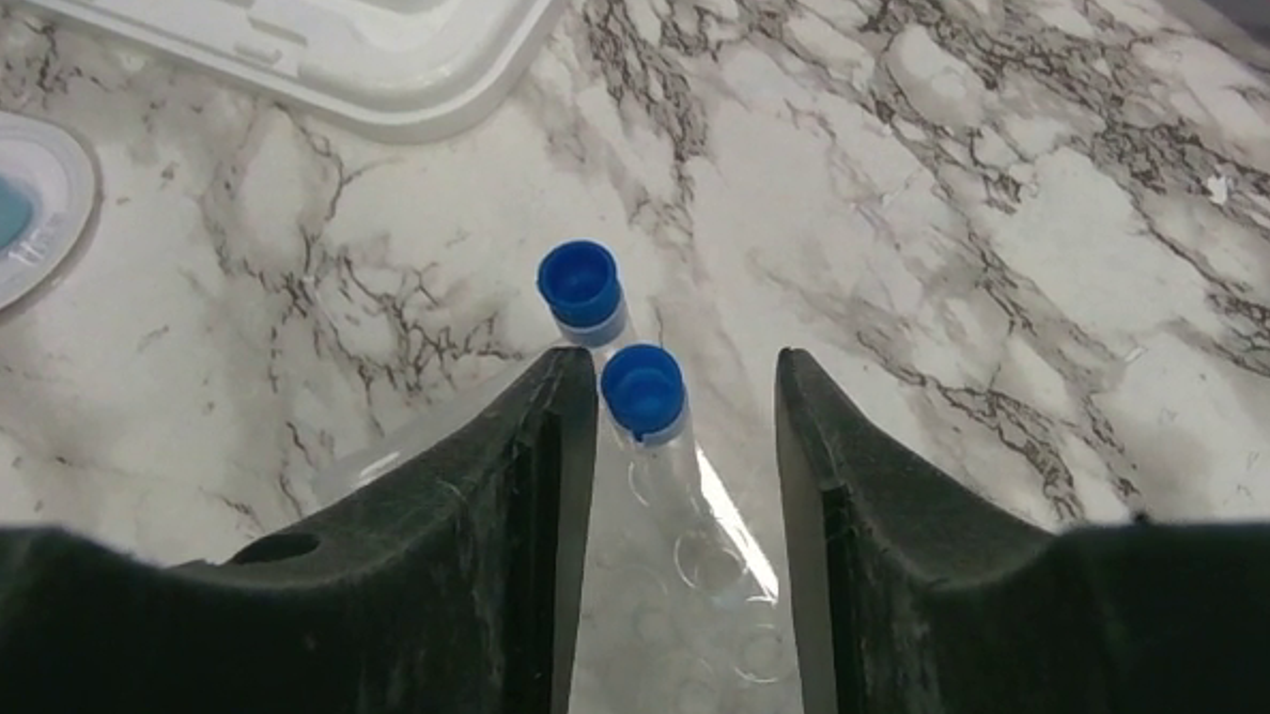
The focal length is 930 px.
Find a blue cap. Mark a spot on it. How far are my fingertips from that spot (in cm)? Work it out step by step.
Where the fingertips would meet: at (682, 369), depth ≈ 14.9 cm
Blue cap: at (644, 379), depth ≈ 14.7 cm
Forward = object depth - fingertip depth = 14.7 - 14.9 = -0.2 cm
Right of the fingertips ≈ -0.6 cm
Down from the fingertips ≈ 0.1 cm
Straight-line distance = √(forward² + right² + down²) = √((-0.2)² + (-0.6)² + 0.1²) = 0.6 cm
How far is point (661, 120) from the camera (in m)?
0.274
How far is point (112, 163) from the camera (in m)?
0.279
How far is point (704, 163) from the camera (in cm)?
26.7
